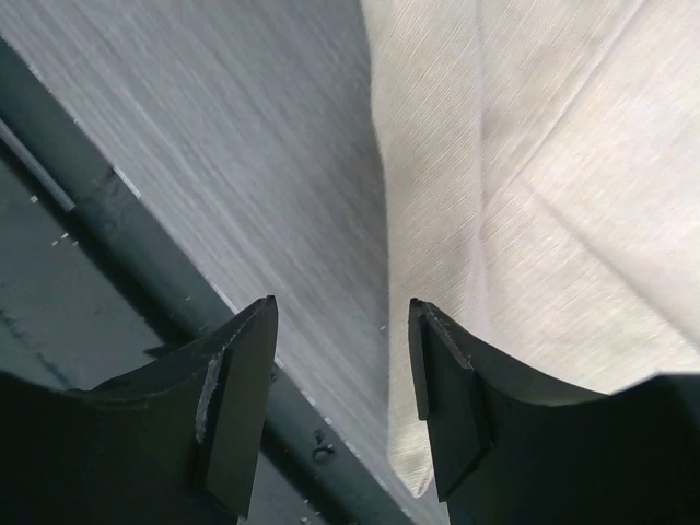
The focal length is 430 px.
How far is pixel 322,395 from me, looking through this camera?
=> 23.5 cm.
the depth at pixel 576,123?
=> 19.6 cm.
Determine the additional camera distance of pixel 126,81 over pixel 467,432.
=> 11.3 cm.
